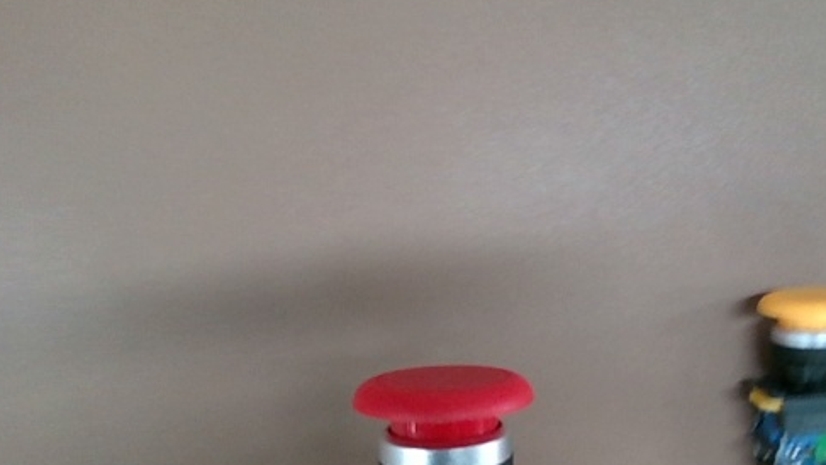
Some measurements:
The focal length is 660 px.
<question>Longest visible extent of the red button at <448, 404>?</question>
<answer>Approx. 3.7 cm.</answer>
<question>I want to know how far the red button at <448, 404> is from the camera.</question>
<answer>Approx. 13.7 cm.</answer>
